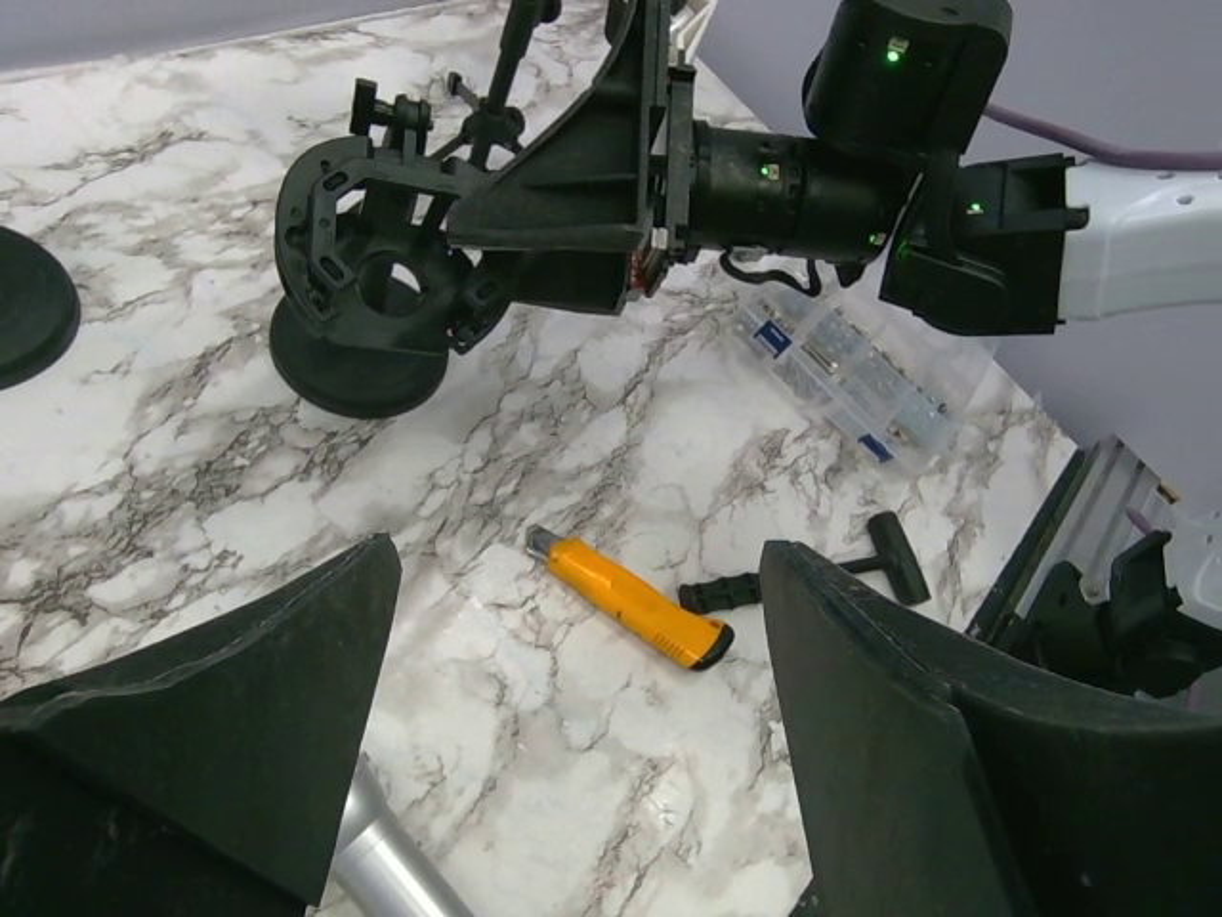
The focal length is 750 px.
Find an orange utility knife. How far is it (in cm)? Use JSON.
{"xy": [690, 639], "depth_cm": 45.5}
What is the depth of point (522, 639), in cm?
43.9
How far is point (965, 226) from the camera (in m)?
0.329
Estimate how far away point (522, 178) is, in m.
0.304
